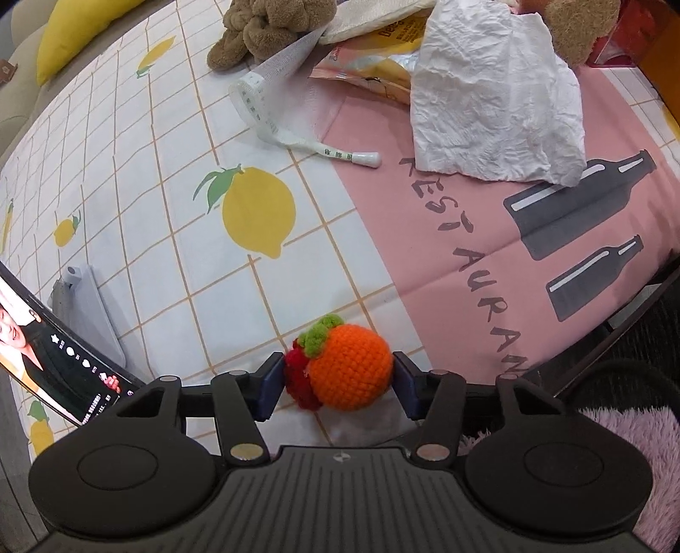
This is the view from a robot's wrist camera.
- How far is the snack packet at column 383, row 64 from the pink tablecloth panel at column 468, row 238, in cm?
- 11.8 centimetres
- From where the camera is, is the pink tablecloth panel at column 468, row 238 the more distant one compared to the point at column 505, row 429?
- yes
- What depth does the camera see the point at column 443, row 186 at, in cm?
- 17.7 centimetres
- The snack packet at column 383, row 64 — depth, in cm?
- 16.0 centimetres
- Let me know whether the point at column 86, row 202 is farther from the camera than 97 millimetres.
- yes
